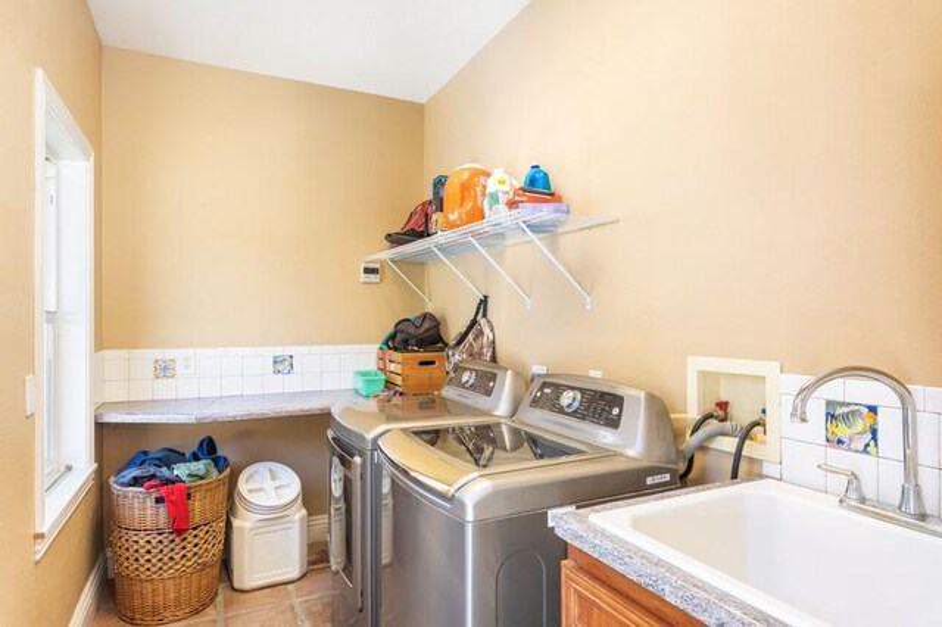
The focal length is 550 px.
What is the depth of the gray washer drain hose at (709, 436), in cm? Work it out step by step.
Edges: (680, 449), (736, 423)
Actual span ≈ 16.0 cm
Span in pixels = √((736 − 680)² + (449 − 423)²) = 62 px
Depth = focal length × actual span ÷ span in pixels = 550 × 16.0 ÷ 62 = 141.9 cm
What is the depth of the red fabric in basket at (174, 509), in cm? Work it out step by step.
Edges: (152, 479), (187, 531)
Actual span ≈ 26.1 cm
Span in pixels = √((187 − 152)² + (531 − 479)²) = 63 px
Depth = focal length × actual span ÷ span in pixels = 550 × 26.1 ÷ 63 = 227.9 cm
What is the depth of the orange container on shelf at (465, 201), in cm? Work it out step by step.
Edges: (469, 164), (460, 227)
Actual span ≈ 26.9 cm
Span in pixels = √((469 − 460)² + (227 − 164)²) = 64 px
Depth = focal length × actual span ÷ span in pixels = 550 × 26.9 ÷ 64 = 231.2 cm
